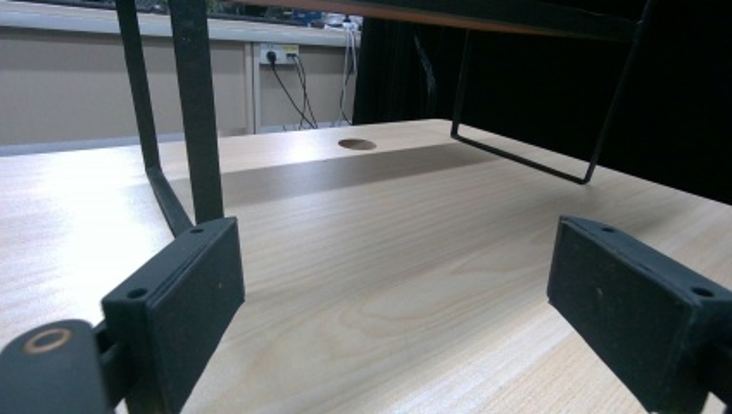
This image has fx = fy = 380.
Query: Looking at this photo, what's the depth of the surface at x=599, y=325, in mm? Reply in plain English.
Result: Looking through the camera, the surface at x=599, y=325 is about 79mm away.
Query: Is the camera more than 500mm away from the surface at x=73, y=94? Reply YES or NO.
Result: YES
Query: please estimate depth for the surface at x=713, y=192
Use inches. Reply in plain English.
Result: The range from the camera to the surface at x=713, y=192 is 29.2in.
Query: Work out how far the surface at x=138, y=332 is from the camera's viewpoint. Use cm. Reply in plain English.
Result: The distance between the lens and the surface at x=138, y=332 is 6.1cm.
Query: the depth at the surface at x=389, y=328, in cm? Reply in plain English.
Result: The surface at x=389, y=328 has a depth from the camera of 21.5cm.
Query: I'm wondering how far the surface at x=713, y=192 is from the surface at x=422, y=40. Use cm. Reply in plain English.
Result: The surface at x=713, y=192 lies at a distance from the surface at x=422, y=40 of about 101.8cm.
